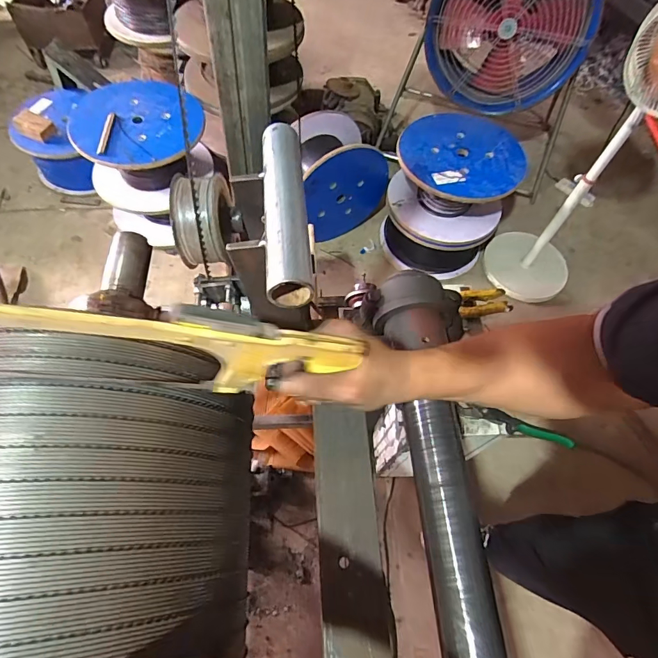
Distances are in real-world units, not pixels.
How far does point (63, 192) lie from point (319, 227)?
1.079 meters

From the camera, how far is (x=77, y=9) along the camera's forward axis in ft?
6.175

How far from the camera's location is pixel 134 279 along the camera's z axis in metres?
0.610

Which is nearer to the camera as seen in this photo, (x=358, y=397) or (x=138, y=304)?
(x=358, y=397)

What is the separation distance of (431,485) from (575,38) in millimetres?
1662

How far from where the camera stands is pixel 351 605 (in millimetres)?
502

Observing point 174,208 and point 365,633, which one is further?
point 365,633

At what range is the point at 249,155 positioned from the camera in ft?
1.394

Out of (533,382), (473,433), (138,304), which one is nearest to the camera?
(533,382)

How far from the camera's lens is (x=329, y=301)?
1122 millimetres

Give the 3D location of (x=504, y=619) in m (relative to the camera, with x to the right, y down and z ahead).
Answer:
(0.460, 0.763, 1.073)

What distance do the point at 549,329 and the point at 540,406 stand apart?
0.078 meters

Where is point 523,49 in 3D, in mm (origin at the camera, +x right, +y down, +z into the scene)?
(704, -1013, 1481)

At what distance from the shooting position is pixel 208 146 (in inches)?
60.95

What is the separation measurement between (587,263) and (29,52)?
2.794m

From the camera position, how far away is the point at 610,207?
5.670 feet

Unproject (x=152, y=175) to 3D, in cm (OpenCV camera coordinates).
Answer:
(-59.0, -51.3, 136.8)

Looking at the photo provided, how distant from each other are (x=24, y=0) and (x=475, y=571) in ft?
9.718

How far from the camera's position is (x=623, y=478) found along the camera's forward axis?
129.7 cm

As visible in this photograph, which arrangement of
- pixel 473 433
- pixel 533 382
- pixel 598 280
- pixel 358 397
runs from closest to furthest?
pixel 358 397
pixel 533 382
pixel 473 433
pixel 598 280

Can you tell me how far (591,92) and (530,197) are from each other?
926 mm

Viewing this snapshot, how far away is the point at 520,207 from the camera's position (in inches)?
70.46

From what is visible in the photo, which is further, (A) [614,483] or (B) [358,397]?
(A) [614,483]
